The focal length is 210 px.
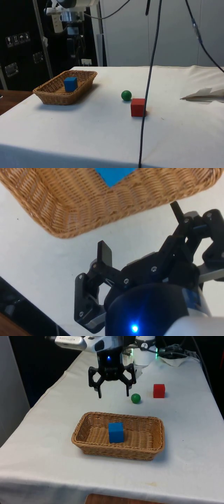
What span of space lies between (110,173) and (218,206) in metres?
0.219

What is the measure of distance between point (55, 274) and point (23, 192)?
25.3 centimetres

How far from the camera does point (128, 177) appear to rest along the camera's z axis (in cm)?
35.6

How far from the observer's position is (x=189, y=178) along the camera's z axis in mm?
320

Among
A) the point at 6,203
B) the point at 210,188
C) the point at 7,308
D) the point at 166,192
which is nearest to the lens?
the point at 166,192

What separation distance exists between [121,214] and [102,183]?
0.065 metres

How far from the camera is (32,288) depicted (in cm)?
58.4

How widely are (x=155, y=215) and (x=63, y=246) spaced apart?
0.212 metres

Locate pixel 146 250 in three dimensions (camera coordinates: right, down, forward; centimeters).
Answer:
(7.5, -1.2, 47.2)

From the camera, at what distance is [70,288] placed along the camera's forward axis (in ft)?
1.885

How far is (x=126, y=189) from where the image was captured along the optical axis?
1.183ft

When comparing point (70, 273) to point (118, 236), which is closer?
point (118, 236)

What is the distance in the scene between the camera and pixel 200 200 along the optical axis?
38.4 centimetres

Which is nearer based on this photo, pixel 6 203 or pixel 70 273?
pixel 6 203

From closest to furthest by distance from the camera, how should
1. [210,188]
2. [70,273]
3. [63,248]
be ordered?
1. [210,188]
2. [63,248]
3. [70,273]

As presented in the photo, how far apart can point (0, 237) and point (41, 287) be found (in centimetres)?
17.5

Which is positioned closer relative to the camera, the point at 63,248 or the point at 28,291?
the point at 63,248

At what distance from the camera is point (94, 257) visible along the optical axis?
493 mm

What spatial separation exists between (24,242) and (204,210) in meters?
0.378

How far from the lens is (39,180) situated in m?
0.357

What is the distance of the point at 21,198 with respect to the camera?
33.0cm

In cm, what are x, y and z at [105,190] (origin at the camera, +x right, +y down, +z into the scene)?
(-1.2, -11.2, 36.9)

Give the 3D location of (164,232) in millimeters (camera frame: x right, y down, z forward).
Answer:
(105, -48, 437)
